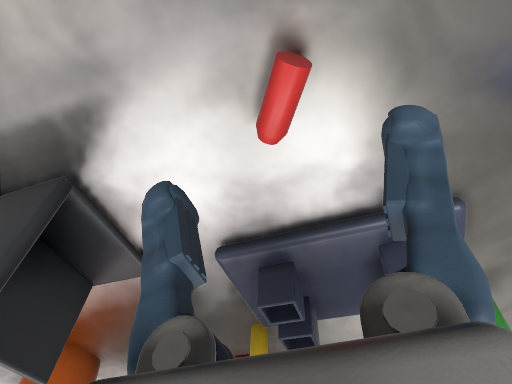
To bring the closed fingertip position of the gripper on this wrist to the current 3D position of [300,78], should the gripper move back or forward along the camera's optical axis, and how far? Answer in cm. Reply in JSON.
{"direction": "forward", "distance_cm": 3.0}

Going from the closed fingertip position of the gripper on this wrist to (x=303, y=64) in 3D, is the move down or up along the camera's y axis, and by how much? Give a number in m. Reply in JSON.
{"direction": "up", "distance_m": 0.051}

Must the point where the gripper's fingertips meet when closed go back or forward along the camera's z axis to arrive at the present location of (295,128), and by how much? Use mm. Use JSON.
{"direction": "forward", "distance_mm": 67}

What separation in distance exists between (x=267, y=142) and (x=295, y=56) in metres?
0.045

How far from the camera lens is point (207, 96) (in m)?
0.178

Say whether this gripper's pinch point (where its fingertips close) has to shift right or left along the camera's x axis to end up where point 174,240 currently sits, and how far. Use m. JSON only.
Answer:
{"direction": "left", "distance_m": 0.034}

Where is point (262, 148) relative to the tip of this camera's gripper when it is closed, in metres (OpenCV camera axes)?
(-0.005, -0.018, 0.077)

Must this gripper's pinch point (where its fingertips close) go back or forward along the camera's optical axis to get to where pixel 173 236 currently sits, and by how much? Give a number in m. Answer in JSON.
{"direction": "back", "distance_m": 0.019}

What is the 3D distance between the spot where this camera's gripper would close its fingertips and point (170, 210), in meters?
0.042

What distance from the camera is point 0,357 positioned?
203mm

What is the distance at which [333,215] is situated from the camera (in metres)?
0.234

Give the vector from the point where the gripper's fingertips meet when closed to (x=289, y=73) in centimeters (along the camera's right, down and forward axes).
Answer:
(0.7, -4.6, 2.8)

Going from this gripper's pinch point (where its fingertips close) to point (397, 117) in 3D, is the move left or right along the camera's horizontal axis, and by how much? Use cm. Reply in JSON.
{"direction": "right", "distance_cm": 3.4}

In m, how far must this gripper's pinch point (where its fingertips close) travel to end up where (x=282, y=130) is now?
0.055

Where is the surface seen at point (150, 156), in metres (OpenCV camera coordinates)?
(-0.066, -0.022, 0.206)

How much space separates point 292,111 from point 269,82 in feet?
0.060

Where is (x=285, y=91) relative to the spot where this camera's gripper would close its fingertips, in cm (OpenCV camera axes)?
(0.5, -3.9, 3.4)

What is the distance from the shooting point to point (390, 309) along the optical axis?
2.40 inches

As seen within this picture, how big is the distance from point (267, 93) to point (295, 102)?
0.015 meters

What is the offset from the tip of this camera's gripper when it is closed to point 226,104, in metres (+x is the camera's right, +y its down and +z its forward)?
(-0.025, -0.040, 0.058)
